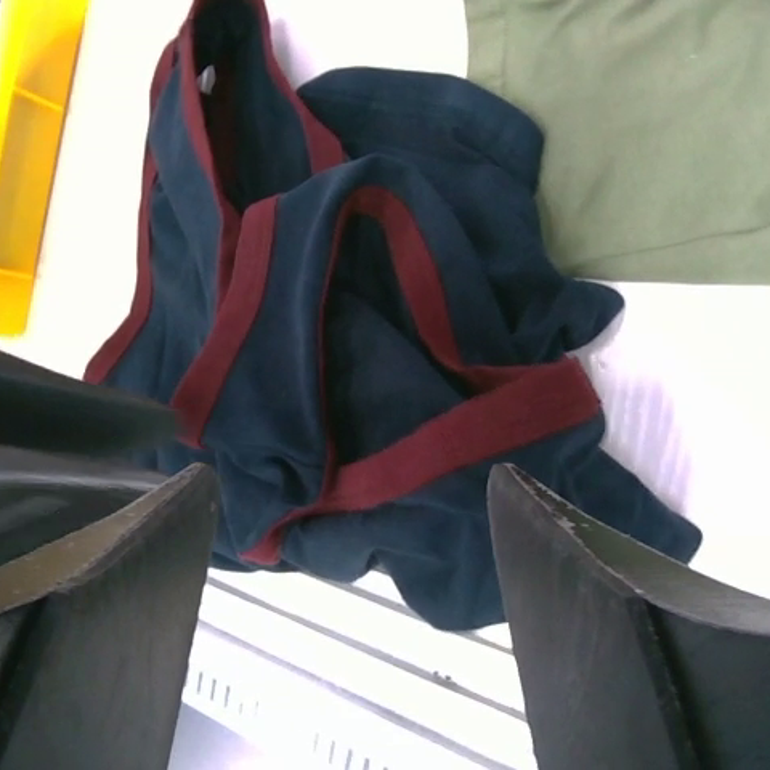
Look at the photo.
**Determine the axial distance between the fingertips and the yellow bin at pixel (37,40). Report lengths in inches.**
15 inches

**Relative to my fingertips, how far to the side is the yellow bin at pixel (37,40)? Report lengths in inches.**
left by 9 inches

